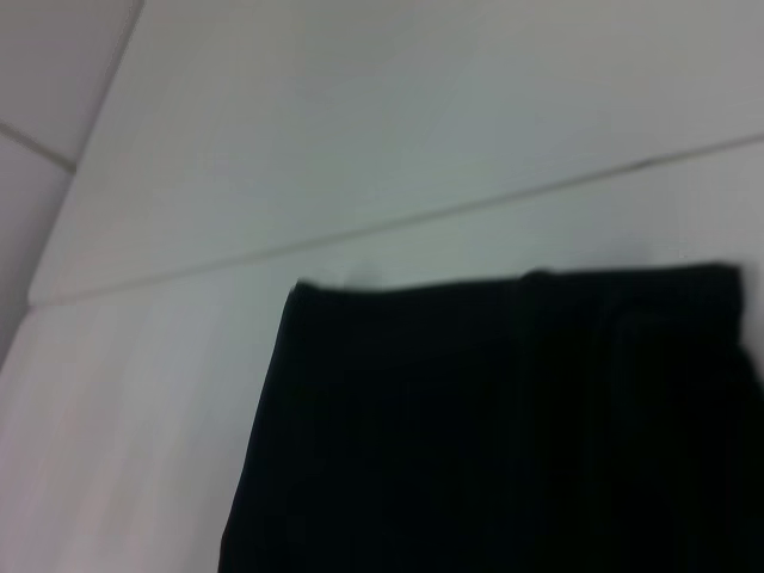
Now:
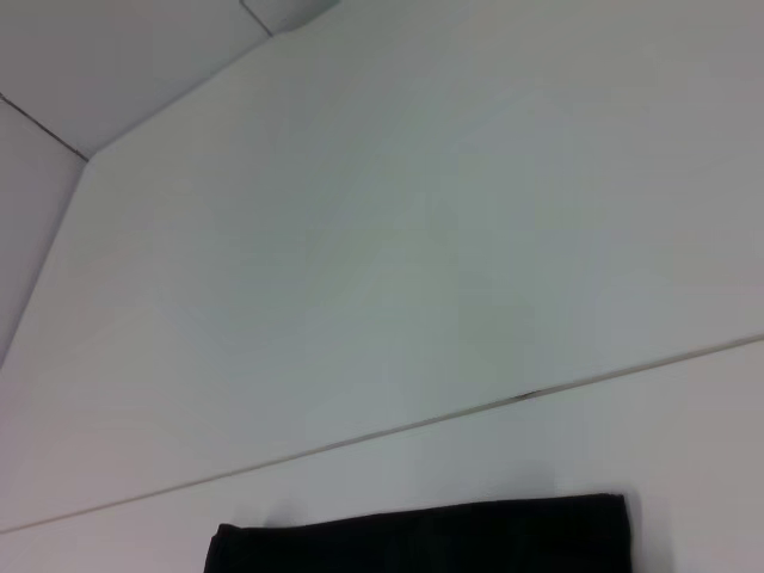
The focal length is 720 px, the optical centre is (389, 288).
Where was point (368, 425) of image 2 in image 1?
[456, 197]
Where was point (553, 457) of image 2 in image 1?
[661, 229]
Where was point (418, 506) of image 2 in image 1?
[504, 275]
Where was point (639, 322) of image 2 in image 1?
out of view
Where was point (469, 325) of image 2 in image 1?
[581, 94]
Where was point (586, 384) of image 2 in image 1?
[712, 155]
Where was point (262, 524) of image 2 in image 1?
[340, 287]
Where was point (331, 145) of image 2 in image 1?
out of view
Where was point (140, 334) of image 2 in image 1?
[222, 108]
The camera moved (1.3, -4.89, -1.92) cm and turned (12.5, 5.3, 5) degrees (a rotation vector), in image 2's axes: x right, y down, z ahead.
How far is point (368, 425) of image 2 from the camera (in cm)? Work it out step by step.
In image 1: (456, 197)
Lens distortion: small
With the camera's turn undone = (456, 197) rotated by (-12.5, -5.3, -5) degrees = (388, 352)
Parallax in y = 352 - 425 = -73 px
Pixels from centre = 352 - 288 = 64 px
Depth = (focal length * move down - pixels from centre * move ahead) / parallax = (720 * (-4.89) - 64 * (-1.92)) / (-73) = (-3520.8 - (-122.88)) / (-73) = -3397.92 / (-73) = 46.5 cm
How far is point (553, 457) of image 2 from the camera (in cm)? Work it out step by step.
In image 1: (661, 229)
Lens distortion: small
With the camera's turn undone = (661, 229) rotated by (-12.5, -5.3, -5) degrees = (589, 366)
Parallax in y = 366 - 457 = -91 px
Pixels from centre = 366 - 288 = 78 px
Depth = (focal length * move down - pixels from centre * move ahead) / parallax = (720 * (-4.89) - 78 * (-1.92)) / (-91) = (-3520.8 - (-149.76)) / (-91) = -3371.04 / (-91) = 37.0 cm
